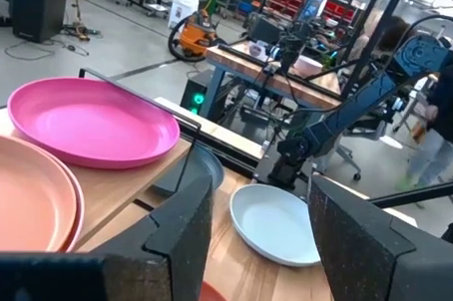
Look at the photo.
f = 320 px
The pink plate at <104, 131> left of the gripper? (yes/no)
Yes

What's the approach distance from the fingertips to the pink plate at <104, 131> (millimetres)?
283 millimeters

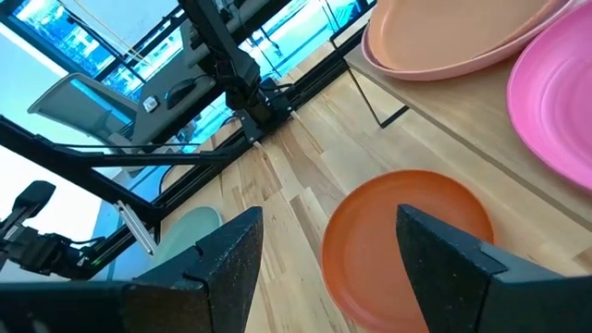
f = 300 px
The pink plate at <549, 87> left of the gripper? (yes/no)
No

What's the approach distance from the fingertips to the pink plate at <549, 87> (millimetres)?
120 millimeters

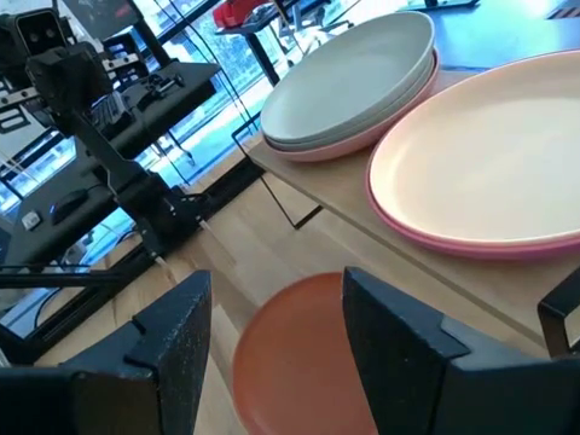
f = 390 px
The pink plate at <363, 139> left of the gripper? (yes/no)
No

What's the approach distance from the fingertips to the pink plate at <363, 139> (millimetres)?
262 millimeters

